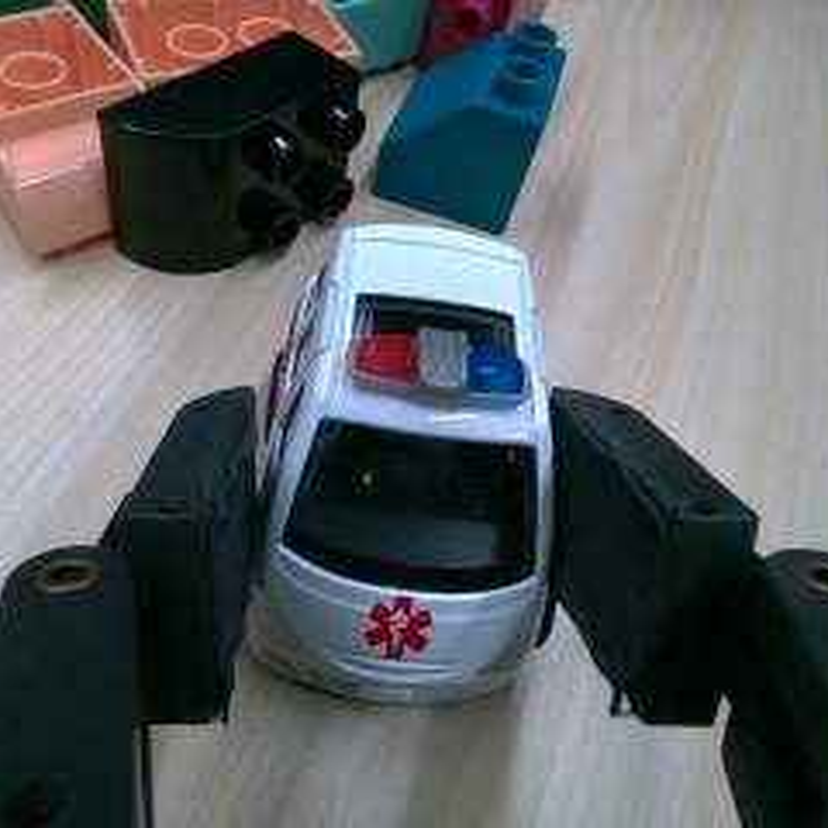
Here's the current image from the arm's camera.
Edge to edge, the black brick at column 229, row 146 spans 4 centimeters.
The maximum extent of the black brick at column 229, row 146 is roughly 5 centimeters.
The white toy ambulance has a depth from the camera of 9 centimeters.
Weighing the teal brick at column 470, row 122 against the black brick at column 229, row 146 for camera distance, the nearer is the black brick.
